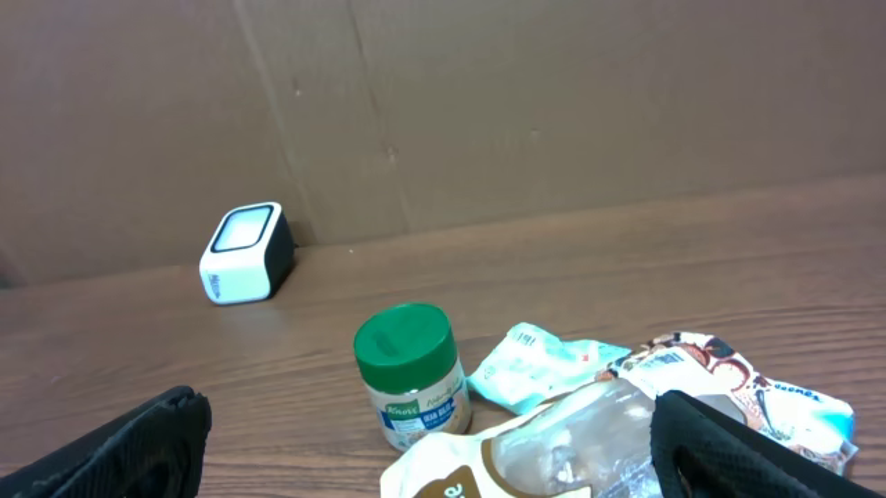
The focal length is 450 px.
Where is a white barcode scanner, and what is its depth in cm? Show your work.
Pixel: (247, 253)
Opposite edges: (200, 262), (295, 246)
Size in the image = √((295 - 200)² + (262 - 246)²) = 96 px
True size ≈ 12.2 cm
Depth = focal length × true size / size in the image = 450 × 12.2 / 96 = 57.2 cm
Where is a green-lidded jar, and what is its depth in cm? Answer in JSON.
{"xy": [406, 374], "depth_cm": 27.0}
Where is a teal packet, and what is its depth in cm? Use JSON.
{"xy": [546, 368], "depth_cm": 32.6}
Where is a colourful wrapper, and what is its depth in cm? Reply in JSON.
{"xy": [734, 379], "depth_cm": 23.8}
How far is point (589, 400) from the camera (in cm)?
25.8
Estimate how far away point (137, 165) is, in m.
0.679
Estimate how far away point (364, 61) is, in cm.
56.0
